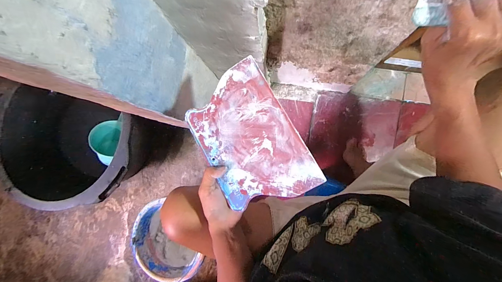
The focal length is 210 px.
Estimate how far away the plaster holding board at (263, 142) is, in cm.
32.3
